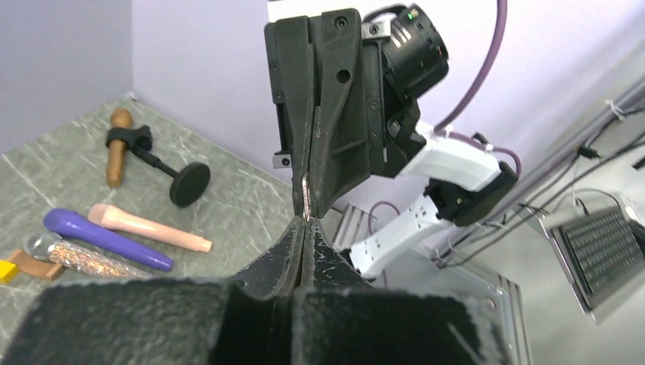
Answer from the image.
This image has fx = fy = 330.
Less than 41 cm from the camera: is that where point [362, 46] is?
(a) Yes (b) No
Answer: a
